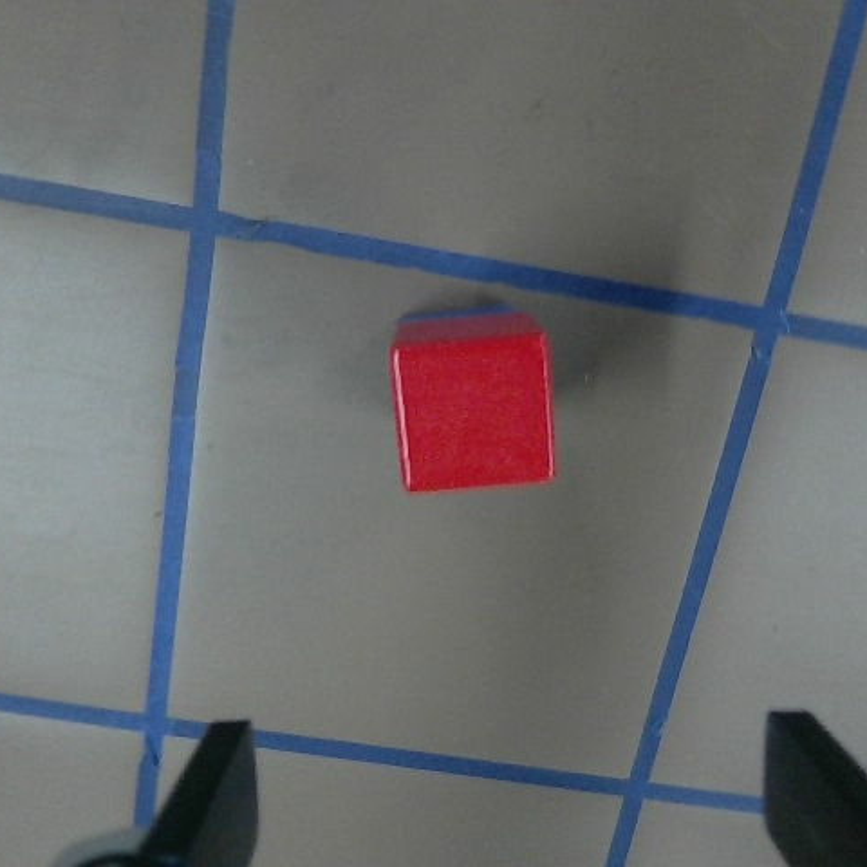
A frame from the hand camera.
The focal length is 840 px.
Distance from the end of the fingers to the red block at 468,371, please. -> 5.2 in
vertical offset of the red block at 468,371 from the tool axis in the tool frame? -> 2.6 in up
